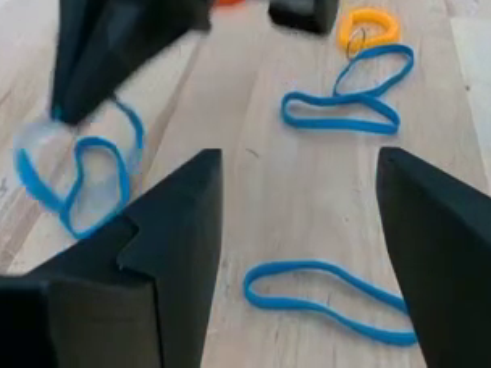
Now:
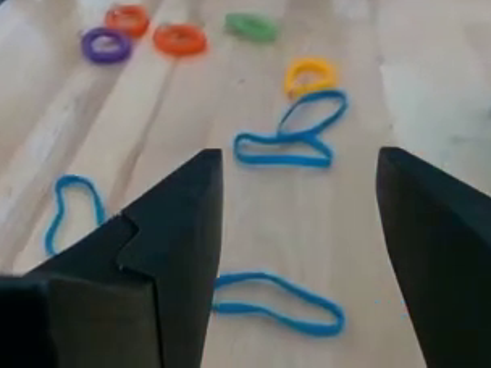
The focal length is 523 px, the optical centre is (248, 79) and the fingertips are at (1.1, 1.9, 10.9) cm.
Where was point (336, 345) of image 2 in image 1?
[411, 354]
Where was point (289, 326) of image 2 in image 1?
[352, 329]
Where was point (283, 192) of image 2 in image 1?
[342, 162]
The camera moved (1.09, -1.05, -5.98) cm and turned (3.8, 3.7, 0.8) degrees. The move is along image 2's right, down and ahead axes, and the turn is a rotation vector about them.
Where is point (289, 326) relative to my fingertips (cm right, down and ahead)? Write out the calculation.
Match in image 1: (352, 329)
Lens distortion: small
Without the rotation = (352, 329) rotated by (-3.8, -3.7, -0.8) degrees = (324, 369)
Parallax in y = 369 - 326 = 43 px
Pixels from centre = 369 - 79 = 290 px
Depth = (focal length · move down - pixels from centre · move ahead) / parallax = (523 · (-1.05) - 290 · (-5.98)) / 43 = (-549.15 - (-1734.2)) / 43 = 1185.05 / 43 = 27.6 cm
Right of the camera = (x - centre x) · depth / focal length = (289 - 248) · 27.6 / 523 = 2.2 cm
Down from the camera = (y - centre y) · depth / focal length = (326 - 79) · 27.6 / 523 = 13.0 cm
Offset = (right, down, depth) - fingertips = (2.2, 13.0, 27.6) - (1.1, 1.9, 10.9) = (1.1, 11.1, 16.7) cm
If I closed now, would that point be between the fingertips? no
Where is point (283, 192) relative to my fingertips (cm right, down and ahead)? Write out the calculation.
Match in image 1: (342, 162)
Lens distortion: small
Without the rotation = (342, 162) rotated by (-3.8, -3.7, -0.8) degrees = (310, 196)
Parallax in x = 310 - 283 = 27 px
Pixels from centre = 310 - 248 = 62 px
Depth = (focal length · move right - pixels from centre · move ahead) / parallax = (523 · 1.09 - 62 · (-5.98)) / 27 = (570.07 - (-370.76)) / 27 = 940.83 / 27 = 34.8 cm
Right of the camera = (x - centre x) · depth / focal length = (283 - 248) · 34.8 / 523 = 2.3 cm
Down from the camera = (y - centre y) · depth / focal length = (192 - 79) · 34.8 / 523 = 7.5 cm
Offset = (right, down, depth) - fingertips = (2.3, 7.5, 34.8) - (1.1, 1.9, 10.9) = (1.2, 5.6, 23.9) cm
If I closed now, would that point be between the fingertips? no
